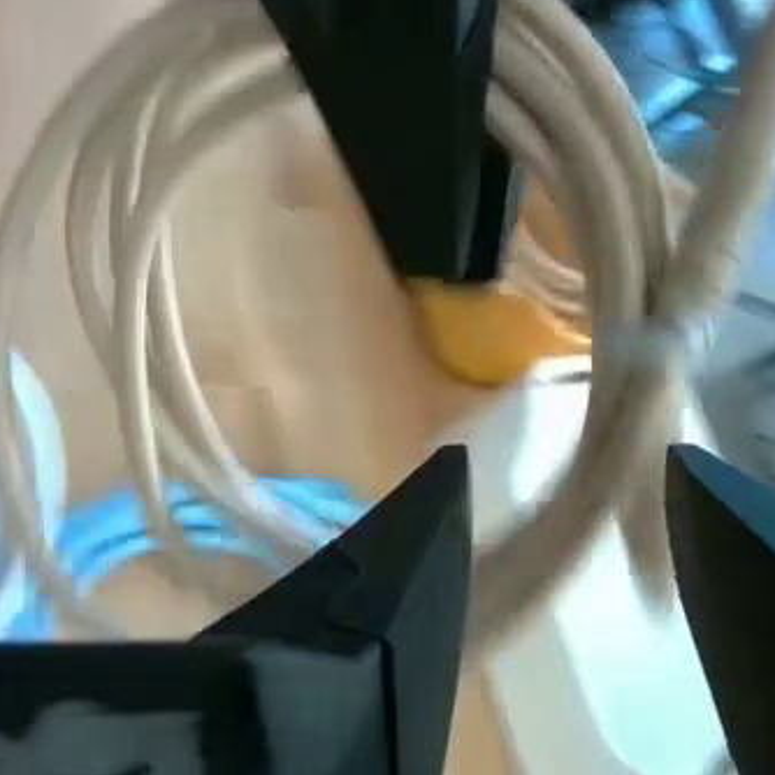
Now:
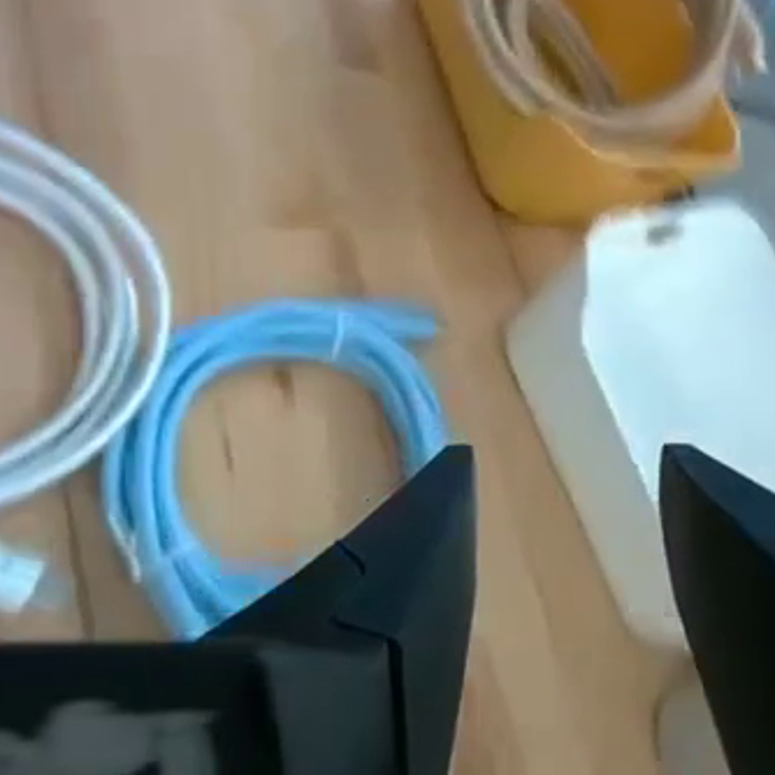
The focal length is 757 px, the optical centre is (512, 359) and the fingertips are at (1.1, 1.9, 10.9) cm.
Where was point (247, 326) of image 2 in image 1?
[145, 515]
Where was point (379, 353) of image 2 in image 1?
[299, 530]
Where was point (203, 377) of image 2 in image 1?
[96, 575]
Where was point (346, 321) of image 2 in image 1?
[268, 498]
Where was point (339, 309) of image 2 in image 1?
[261, 488]
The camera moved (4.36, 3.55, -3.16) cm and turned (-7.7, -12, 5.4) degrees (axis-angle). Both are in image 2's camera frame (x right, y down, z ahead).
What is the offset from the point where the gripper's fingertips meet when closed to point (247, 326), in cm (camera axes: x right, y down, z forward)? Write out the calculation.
Match in image 1: (145, 515)
Lens distortion: small
Without the rotation = (145, 515) rotated by (7.7, 12, -5.4) degrees = (340, 427)
Shift in y = 427 - 326 = 101 px
Pixels from centre = 427 - 359 = 68 px
Depth = (focal length * move down - pixels from centre * move ahead) / shift = (757 * 3.55 - 68 * (-3.16)) / 101 = (2687.35 - (-214.88)) / 101 = 2902.23 / 101 = 28.7 cm
Right of the camera = (x - centre x) * depth / focal length = (247 - 512) * 28.7 / 757 = -10.0 cm
Down from the camera = (y - centre y) * depth / focal length = (326 - 359) * 28.7 / 757 = -1.3 cm
Offset = (right, down, depth) - fingertips = (-10.0, -1.3, 28.7) - (1.1, 1.9, 10.9) = (-11.1, -3.2, 17.8) cm
Would closing now pinch that exact spot? no
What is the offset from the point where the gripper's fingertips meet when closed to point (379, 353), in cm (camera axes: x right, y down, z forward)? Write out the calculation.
Match in image 1: (299, 530)
Lens distortion: small
Without the rotation = (299, 530) rotated by (7.7, 12, -5.4) degrees = (477, 432)
Shift in x = 477 - 379 = 98 px
Pixels from centre = 477 - 512 = -35 px
Depth = (focal length * move right - pixels from centre * move ahead) / shift = (757 * 4.36 - (-35) * (-3.16)) / 98 = (3300.52 - 110.6) / 98 = 3189.92 / 98 = 32.6 cm
Right of the camera = (x - centre x) * depth / focal length = (379 - 512) * 32.6 / 757 = -5.7 cm
Down from the camera = (y - centre y) * depth / focal length = (353 - 359) * 32.6 / 757 = -0.3 cm
Offset = (right, down, depth) - fingertips = (-5.7, -0.3, 32.6) - (1.1, 1.9, 10.9) = (-6.8, -2.2, 21.7) cm
Would closing now pinch that exact spot? no
